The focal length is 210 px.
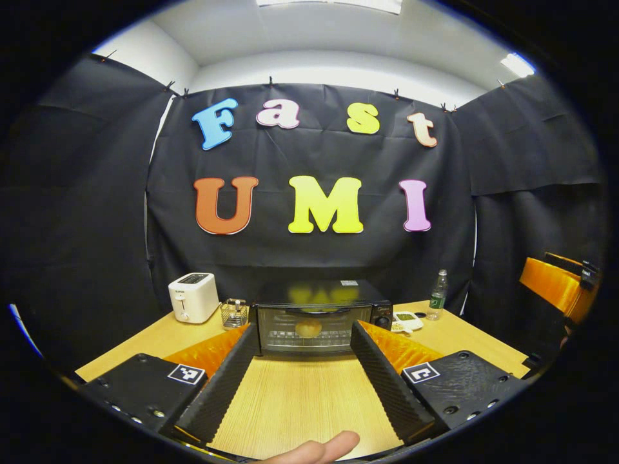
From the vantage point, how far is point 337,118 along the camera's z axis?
90.8 centimetres

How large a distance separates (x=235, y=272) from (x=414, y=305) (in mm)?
773

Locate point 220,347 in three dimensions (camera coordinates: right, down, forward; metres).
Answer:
(-0.053, 0.078, 0.096)

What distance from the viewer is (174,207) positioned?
0.787 meters

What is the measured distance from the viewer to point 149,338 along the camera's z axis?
1.241 ft

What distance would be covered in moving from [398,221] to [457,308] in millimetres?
660

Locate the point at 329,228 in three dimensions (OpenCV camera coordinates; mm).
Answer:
(83, -17, 869)

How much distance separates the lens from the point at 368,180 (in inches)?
35.22

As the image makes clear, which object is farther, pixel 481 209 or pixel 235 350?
pixel 481 209

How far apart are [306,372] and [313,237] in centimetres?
59.5

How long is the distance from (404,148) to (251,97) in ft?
2.826

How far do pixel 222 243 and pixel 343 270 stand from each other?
0.531 metres

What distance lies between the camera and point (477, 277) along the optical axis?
753 mm

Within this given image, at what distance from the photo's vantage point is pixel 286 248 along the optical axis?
0.846 meters

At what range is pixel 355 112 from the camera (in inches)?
36.04

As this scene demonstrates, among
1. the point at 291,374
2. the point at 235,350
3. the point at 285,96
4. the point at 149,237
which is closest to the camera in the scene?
the point at 235,350

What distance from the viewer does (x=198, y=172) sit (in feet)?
2.704

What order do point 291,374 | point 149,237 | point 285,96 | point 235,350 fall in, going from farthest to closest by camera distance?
point 285,96
point 149,237
point 291,374
point 235,350

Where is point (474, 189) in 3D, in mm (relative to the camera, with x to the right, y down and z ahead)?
(861, -259, 799)

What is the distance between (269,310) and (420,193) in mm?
874

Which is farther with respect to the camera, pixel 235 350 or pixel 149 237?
pixel 149 237

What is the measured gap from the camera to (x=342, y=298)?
17.51 inches

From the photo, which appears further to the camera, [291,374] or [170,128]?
[170,128]
